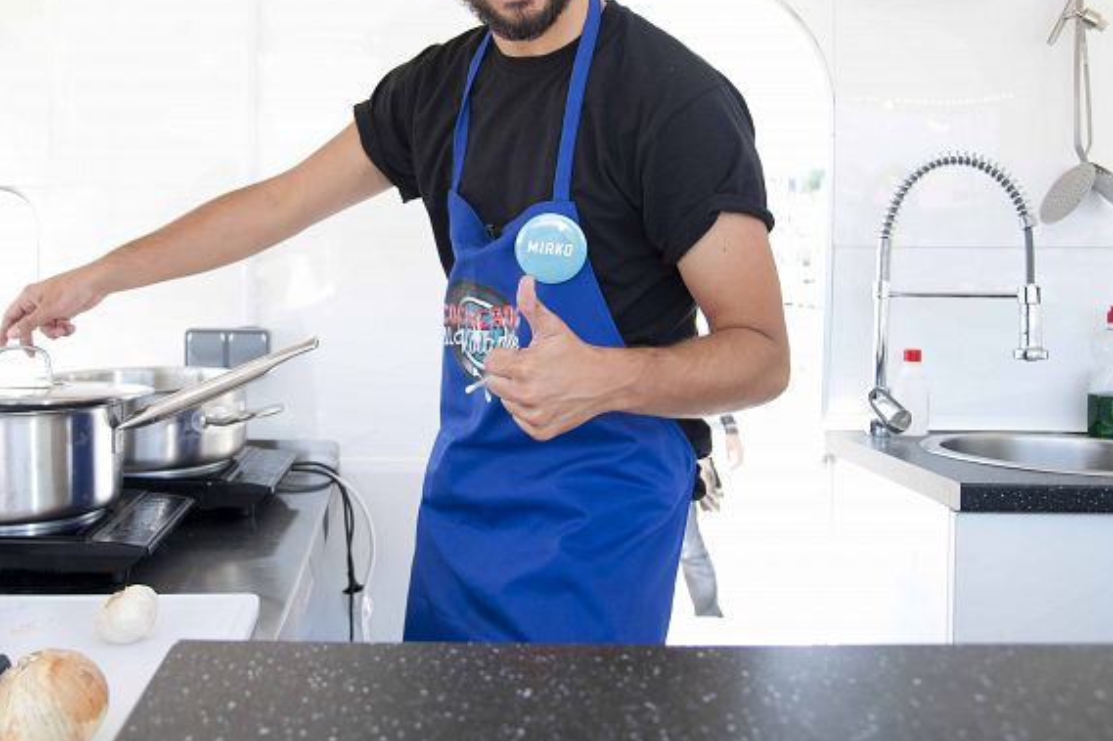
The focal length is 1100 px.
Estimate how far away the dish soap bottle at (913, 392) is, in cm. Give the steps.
Endpoints: (910, 347), (912, 436)
True size ~ 17.5 cm
Apparent size = sqrt((912 - 910)**2 + (436 - 347)**2) = 89 px
Distance = focal length * true size / apparent size = 1100 * 17.5 / 89 = 216.3 cm
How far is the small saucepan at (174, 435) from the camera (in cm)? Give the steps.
Endpoints: (61, 374), (281, 411)
True size ~ 32.8 cm
Apparent size = sqrt((281 - 61)**2 + (411 - 374)**2) = 223 px
Distance = focal length * true size / apparent size = 1100 * 32.8 / 223 = 161.8 cm
